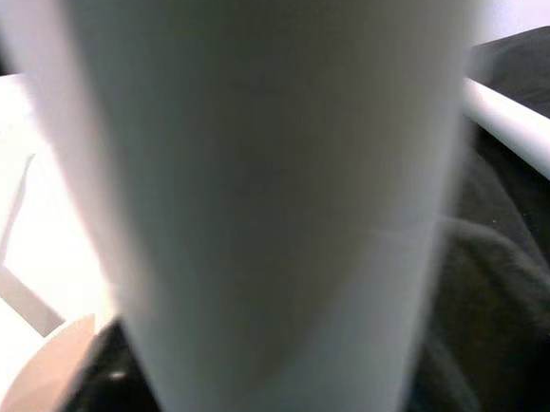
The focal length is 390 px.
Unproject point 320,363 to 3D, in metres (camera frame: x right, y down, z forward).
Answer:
(0.008, 0.028, 0.068)

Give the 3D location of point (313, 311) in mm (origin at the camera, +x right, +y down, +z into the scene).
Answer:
(7, 18, 67)

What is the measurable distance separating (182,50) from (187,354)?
0.047 metres

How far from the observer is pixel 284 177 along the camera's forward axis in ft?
0.205

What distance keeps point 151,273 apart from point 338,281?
0.117 ft

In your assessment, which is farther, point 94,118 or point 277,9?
point 94,118

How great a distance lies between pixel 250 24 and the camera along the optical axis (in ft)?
0.148

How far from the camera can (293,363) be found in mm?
67

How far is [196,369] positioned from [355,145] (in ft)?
0.154

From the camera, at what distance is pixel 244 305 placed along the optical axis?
0.209ft

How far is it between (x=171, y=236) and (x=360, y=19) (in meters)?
0.045

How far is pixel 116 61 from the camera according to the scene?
0.067 meters

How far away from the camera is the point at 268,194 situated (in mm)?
63

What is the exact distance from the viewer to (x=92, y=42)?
0.242 feet

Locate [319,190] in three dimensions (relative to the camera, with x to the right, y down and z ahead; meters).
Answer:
(0.008, -0.003, 0.065)

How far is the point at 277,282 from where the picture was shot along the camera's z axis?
6.5 cm

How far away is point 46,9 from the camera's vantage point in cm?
9.8

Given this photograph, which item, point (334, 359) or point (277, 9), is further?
point (334, 359)

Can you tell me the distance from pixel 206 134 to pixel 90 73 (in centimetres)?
4.2

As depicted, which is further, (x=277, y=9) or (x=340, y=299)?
(x=340, y=299)

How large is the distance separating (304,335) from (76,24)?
0.076 m
